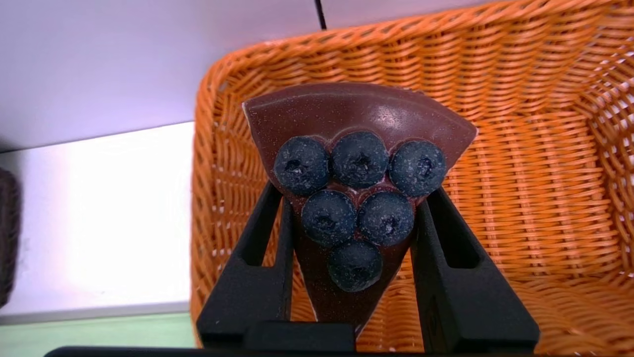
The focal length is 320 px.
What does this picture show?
A black gripper holds a dark brown wedge-shaped object topped with round dark blue pieces that look like blueberries, above an orange woven basket.
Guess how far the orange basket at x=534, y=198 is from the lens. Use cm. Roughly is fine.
23 cm
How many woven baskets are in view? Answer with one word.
One
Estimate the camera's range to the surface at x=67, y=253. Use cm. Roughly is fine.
30 cm
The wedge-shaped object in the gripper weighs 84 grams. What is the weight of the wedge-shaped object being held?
84 grams
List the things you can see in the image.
A black gripper, a brown wedge with blueberry-like pieces, an orange woven basket, and a white flat surface.
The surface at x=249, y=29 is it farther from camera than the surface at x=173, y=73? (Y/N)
N
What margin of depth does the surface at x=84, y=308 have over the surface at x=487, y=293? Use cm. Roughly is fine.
21 cm
